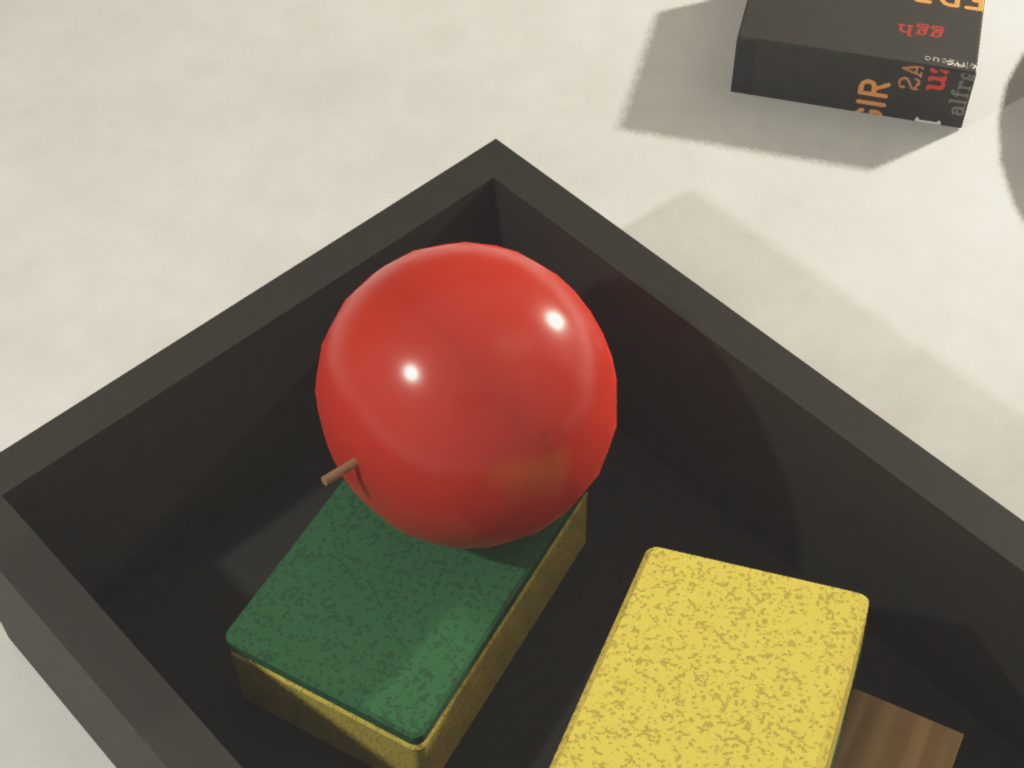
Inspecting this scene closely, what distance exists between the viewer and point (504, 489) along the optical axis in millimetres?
392

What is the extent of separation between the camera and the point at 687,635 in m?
0.385

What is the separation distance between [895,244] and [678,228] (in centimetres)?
7.9

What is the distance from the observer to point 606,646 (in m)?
0.384

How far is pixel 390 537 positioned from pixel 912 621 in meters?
0.150

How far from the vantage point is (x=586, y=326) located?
405 millimetres

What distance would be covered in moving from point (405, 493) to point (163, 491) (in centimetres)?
9.8

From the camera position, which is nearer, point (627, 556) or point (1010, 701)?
point (1010, 701)

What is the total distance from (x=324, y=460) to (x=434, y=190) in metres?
0.095

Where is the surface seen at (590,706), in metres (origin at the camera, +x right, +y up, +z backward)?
(0.018, -0.075, -0.366)

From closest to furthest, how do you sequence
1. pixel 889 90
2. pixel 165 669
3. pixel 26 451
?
pixel 26 451 → pixel 165 669 → pixel 889 90

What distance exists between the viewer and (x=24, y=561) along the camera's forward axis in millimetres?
398

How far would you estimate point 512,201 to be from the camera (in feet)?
1.588

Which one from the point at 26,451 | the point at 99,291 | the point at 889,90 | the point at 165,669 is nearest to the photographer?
the point at 26,451

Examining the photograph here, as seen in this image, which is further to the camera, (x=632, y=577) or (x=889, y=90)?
(x=889, y=90)

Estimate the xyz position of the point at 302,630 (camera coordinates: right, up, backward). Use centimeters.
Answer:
(-5.7, -6.7, -42.6)

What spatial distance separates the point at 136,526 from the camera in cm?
46.0

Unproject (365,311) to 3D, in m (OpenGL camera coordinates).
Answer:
(-0.037, 0.019, -0.400)

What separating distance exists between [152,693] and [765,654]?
147 millimetres

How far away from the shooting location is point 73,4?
26.13 inches

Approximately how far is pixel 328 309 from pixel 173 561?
9.3 cm

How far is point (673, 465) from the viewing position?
49.9 centimetres

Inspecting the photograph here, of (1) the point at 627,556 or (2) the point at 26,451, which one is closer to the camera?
(2) the point at 26,451
